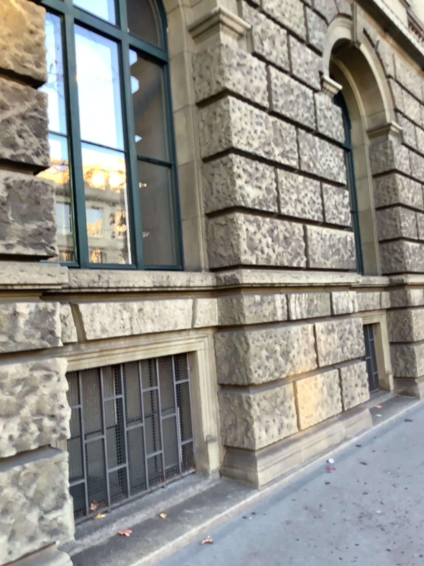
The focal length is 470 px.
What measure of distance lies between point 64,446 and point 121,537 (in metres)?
0.92

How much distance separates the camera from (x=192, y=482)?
3.75m

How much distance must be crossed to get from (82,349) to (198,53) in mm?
2855

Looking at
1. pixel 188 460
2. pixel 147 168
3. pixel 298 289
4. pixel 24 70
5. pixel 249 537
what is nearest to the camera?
pixel 24 70

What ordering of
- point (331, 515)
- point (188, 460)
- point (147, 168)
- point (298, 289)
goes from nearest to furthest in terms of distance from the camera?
point (331, 515), point (188, 460), point (298, 289), point (147, 168)

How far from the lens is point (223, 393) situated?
13.1ft

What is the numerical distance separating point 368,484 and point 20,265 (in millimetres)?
3162

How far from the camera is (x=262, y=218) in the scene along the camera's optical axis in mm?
4230

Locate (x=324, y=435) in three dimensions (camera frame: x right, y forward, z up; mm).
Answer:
(1110, 4551, -1550)

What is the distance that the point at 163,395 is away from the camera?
3809mm

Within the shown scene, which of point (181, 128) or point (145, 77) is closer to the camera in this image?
point (181, 128)

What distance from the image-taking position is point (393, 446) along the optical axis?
454 cm

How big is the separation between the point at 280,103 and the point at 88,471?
3722 millimetres

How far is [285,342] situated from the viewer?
14.1 ft

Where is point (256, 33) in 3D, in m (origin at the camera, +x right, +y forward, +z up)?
(0.43, 4.48, 2.34)

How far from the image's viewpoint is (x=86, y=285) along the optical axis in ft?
9.80

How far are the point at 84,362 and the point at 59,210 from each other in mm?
1000

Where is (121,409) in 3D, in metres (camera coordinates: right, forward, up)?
(-0.67, 3.46, -0.98)

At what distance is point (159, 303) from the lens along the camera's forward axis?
143 inches

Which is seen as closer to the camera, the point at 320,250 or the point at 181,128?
the point at 181,128

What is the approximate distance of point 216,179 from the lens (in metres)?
4.06

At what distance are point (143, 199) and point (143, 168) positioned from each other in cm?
32
